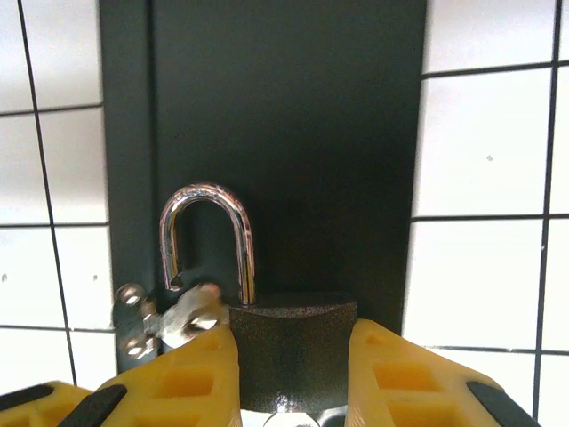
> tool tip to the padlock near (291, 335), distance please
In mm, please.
Around 13mm, I'd say.
